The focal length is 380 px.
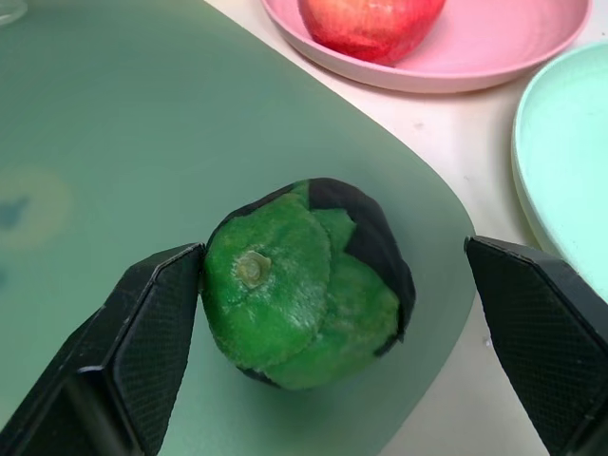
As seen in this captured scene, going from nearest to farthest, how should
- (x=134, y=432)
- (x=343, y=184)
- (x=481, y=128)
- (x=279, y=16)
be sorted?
(x=134, y=432) → (x=343, y=184) → (x=481, y=128) → (x=279, y=16)

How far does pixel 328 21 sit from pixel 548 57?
117 millimetres

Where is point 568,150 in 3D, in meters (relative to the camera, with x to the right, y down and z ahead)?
(0.126, -0.036, 0.174)

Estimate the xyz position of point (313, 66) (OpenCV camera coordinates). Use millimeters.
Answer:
(8, -92, 215)

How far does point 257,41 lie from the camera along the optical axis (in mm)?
229

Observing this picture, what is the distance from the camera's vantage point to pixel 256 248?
8.9 cm

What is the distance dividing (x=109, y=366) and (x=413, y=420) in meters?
0.092

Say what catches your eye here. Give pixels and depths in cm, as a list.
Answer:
- ball [304,286]: 8.3 cm

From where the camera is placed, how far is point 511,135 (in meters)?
0.169

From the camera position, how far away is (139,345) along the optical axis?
63 millimetres

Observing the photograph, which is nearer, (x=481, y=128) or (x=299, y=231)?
(x=299, y=231)

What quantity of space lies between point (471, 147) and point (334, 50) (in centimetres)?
9.0

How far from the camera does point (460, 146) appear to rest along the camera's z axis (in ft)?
0.607

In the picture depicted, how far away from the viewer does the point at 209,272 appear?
0.092 metres

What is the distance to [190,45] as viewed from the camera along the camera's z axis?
0.228m

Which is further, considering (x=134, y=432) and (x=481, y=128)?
(x=481, y=128)

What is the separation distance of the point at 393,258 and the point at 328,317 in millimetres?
24

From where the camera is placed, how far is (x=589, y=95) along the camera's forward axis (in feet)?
0.618
